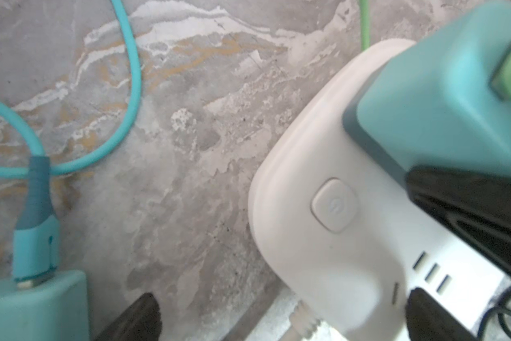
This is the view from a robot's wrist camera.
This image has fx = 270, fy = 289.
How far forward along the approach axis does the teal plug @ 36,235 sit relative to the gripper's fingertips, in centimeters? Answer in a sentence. The axial distance from the jaws to the teal plug @ 36,235 is 0.5 centimeters.
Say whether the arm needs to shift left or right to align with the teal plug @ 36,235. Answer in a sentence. Measured against the claw, the teal plug @ 36,235 lies left.
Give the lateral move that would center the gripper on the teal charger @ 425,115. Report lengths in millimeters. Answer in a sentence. The left-right offset of the teal charger @ 425,115 with respect to the end effector is 31 millimeters right.
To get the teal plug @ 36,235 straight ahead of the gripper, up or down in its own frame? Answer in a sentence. In the gripper's frame, the vertical direction toward the teal plug @ 36,235 is up.
